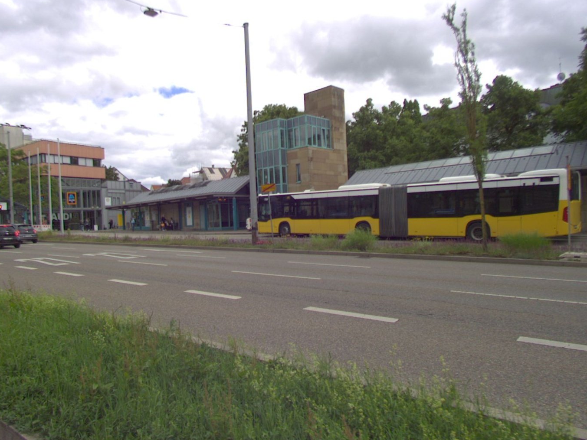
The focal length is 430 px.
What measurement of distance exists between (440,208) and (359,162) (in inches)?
1096

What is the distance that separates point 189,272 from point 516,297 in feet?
23.6

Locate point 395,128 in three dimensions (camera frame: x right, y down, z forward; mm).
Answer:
(12555, -11064, 56043)

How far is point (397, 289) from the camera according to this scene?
27.4 feet

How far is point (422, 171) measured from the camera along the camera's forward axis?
30.4 metres

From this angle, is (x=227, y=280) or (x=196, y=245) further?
(x=196, y=245)

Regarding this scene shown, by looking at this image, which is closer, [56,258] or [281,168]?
[56,258]

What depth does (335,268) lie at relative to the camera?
1182 cm

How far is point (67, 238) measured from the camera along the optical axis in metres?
30.7

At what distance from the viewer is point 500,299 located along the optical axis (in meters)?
7.42

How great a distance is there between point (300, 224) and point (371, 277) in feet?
58.3

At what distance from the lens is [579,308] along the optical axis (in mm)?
6737

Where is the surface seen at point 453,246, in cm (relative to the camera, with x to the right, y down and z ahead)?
(535, 88, 1543)

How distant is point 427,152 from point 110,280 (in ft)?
138

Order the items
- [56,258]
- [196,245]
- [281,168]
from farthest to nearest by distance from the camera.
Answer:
[281,168], [196,245], [56,258]

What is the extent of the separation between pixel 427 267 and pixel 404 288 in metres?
3.74

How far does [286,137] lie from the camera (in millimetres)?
35260

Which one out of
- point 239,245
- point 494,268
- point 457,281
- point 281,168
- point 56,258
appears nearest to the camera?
point 457,281

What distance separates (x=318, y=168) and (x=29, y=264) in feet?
80.5

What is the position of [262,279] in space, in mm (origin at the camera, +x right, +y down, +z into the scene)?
(-702, 1290, 9595)

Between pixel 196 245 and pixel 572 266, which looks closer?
pixel 572 266

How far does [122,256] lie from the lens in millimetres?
16151

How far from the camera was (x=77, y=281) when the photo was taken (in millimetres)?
9142
